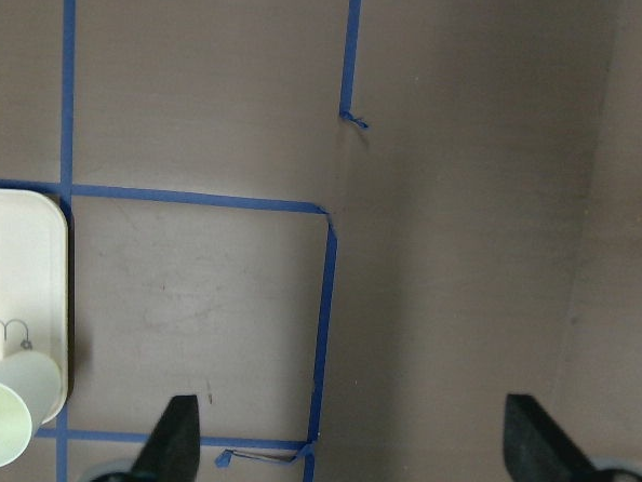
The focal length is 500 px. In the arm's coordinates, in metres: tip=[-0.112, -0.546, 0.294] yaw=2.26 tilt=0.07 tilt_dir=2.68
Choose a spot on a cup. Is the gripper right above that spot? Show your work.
Cup: pixel (3, 427)
Spot straight below the gripper: (311, 259)
Gap right in the picture ≈ -0.273 m
Gap up in the picture ≈ -0.134 m
Picture right, in the arm's axes = (cos(yaw), sin(yaw)) = (cos(2.26), sin(2.26)) = (-0.636, 0.772)
Picture up, in the arm's axes = (-sin(yaw), cos(yaw)) = (-0.772, -0.636)
Move = gap right · picture right + gap up · picture up = -0.273 · (-0.636, 0.772) + (-0.134) · (-0.772, -0.636) = (0.277, -0.126) m
New position = tip + move = (-0.112, -0.546) + (0.277, -0.126) = (0.165, -0.672) m
Distance to move = √(0.277² + (-0.126)²) = 0.304 m
Lined up (within 0.02 m)? 0.304 ≥ 0.02, so no
